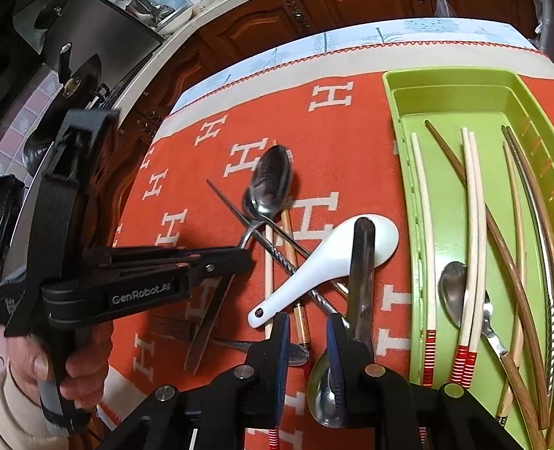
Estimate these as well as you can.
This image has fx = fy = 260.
the spot at pixel (86, 311) camera range - 8.5 centimetres
measured depth of the dark-handled steel spoon at (360, 281) - 13.2 centimetres
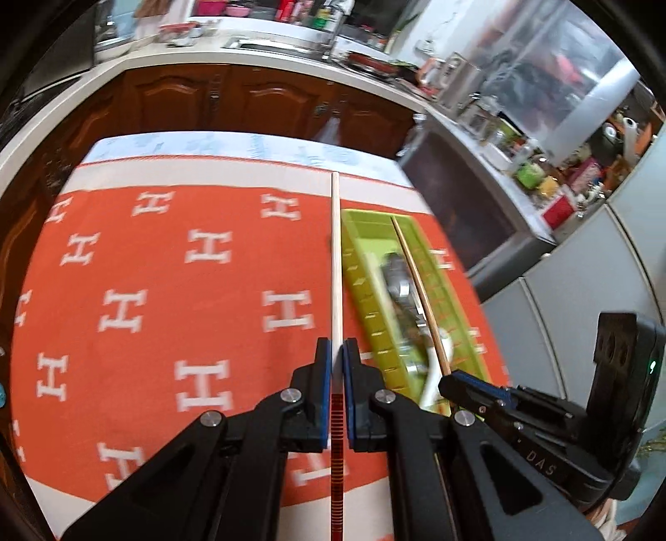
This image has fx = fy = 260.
the cluttered counter at (520, 166) camera range - 66.2 centimetres
measured depth of the spot at pixel (192, 414) - 17.2 centimetres
